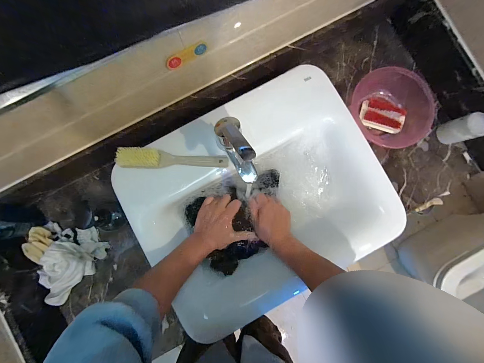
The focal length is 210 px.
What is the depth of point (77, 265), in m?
0.480
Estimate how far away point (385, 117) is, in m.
0.541
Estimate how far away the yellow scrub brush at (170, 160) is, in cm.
45.3
